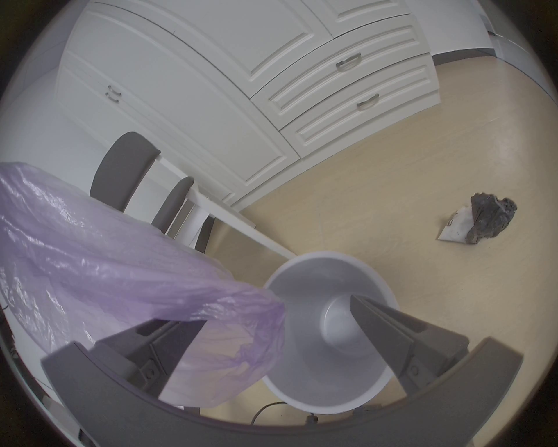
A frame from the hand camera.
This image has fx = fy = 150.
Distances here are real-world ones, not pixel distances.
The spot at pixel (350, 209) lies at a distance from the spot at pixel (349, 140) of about 38.4cm.
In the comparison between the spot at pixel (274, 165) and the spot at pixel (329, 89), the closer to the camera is the spot at pixel (329, 89).
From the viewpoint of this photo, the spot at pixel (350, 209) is 49.6cm away.
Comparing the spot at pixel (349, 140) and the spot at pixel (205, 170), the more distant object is the spot at pixel (205, 170).
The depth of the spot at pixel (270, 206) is 84.5cm.
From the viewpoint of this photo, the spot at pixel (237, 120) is 56.4cm away.
